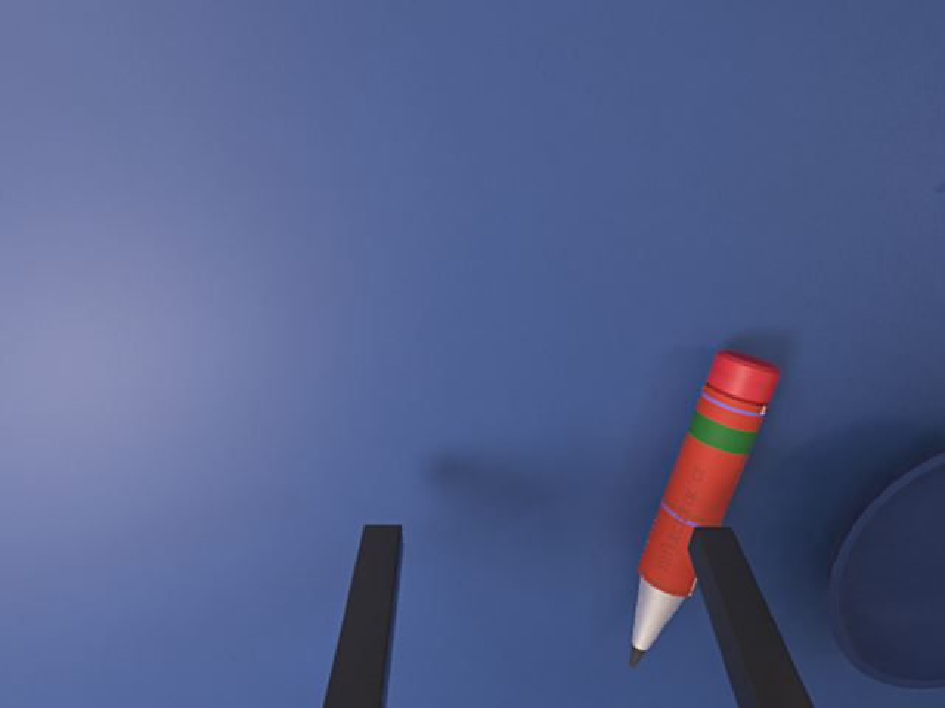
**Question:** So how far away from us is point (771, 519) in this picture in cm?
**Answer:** About 18.7 cm.

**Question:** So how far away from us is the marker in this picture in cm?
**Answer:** About 16.4 cm.

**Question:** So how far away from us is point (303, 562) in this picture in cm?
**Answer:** About 17.4 cm.

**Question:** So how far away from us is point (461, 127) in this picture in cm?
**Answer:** About 14.6 cm.

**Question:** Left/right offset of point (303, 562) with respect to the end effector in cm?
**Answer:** Left 6.5 cm.

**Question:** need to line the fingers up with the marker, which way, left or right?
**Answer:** Right.

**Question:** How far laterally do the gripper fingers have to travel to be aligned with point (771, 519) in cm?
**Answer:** Right 7.2 cm.

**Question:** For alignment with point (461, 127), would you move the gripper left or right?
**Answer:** Left.

